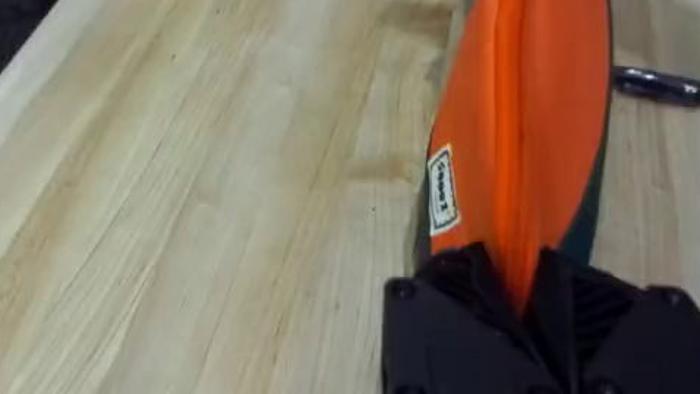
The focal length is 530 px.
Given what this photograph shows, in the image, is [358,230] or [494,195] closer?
[494,195]

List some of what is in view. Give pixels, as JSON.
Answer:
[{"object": "fabric", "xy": [530, 112]}]

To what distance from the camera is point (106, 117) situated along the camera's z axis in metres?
0.364

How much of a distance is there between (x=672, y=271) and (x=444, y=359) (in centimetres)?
20.7

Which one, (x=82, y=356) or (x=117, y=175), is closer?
(x=82, y=356)

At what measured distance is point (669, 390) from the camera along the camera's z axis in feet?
0.323

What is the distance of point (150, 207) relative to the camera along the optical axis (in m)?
0.318

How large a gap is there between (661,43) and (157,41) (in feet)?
1.164

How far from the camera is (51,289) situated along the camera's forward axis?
29.2 cm

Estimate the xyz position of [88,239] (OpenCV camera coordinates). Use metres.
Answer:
(-0.148, 0.024, 0.309)

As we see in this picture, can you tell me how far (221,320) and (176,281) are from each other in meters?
0.036

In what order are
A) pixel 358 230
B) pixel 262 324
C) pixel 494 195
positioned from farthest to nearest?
pixel 358 230 > pixel 262 324 > pixel 494 195

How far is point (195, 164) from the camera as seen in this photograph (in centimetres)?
33.3

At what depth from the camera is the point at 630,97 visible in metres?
0.329

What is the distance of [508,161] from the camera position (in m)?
0.166

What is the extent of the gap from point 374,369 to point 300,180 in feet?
0.397

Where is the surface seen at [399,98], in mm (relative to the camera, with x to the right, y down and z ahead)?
(32, -64, 348)

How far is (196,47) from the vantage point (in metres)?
0.397
